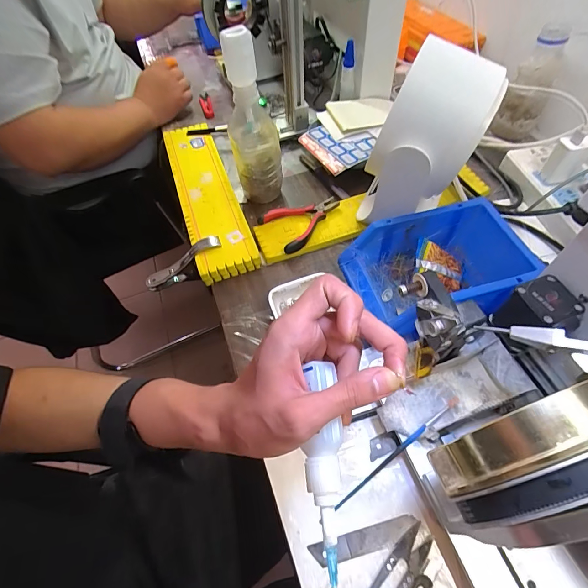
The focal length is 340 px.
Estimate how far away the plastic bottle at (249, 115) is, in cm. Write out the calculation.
Endpoints: (227, 28), (269, 203)
Real size ~ 24.7 cm
Size in pixels = sqrt((269 - 227)**2 + (203 - 28)**2) = 180 px
Distance = focal length * real size / size in pixels = 340 * 24.7 / 180 = 46.7 cm
